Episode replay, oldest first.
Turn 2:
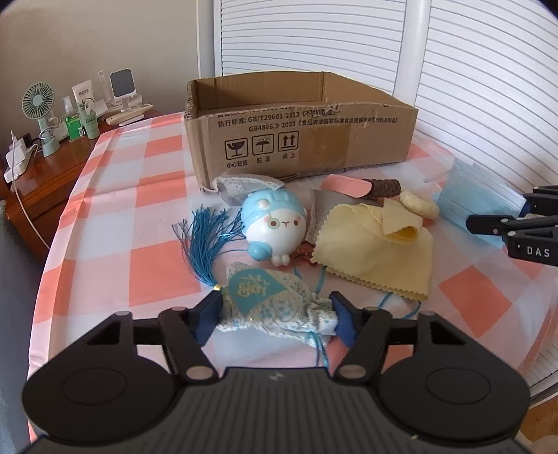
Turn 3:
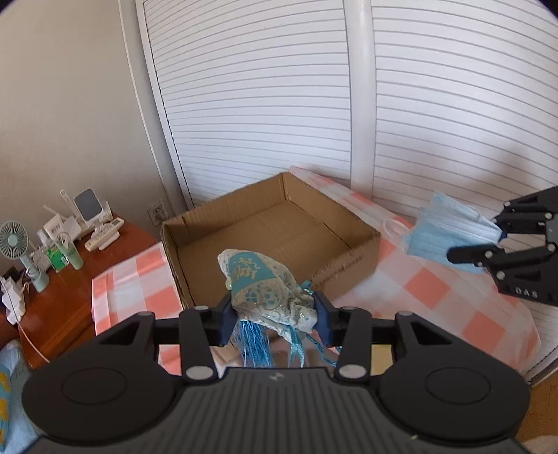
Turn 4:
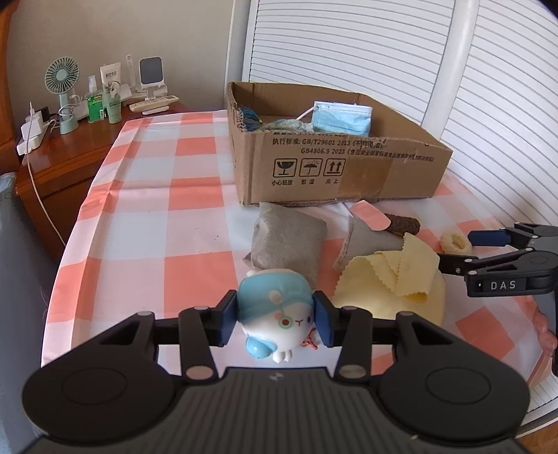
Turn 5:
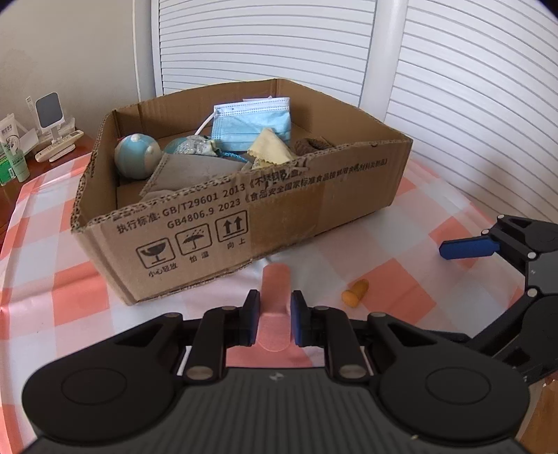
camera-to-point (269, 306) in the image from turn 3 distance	5 in
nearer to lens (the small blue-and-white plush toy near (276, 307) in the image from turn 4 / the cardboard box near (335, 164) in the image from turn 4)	the small blue-and-white plush toy
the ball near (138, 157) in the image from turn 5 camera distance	8 in
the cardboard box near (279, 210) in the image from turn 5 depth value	7 in
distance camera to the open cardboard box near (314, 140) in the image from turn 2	9 in
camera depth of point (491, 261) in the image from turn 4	6 in
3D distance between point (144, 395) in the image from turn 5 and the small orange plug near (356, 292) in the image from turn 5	6 in
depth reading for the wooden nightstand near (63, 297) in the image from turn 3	18 in
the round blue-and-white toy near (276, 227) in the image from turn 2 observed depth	7 in
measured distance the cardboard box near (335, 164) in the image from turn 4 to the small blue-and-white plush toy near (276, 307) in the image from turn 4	6 in
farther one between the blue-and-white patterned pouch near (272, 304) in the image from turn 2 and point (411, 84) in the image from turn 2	point (411, 84) in the image from turn 2
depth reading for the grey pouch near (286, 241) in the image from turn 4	8 in
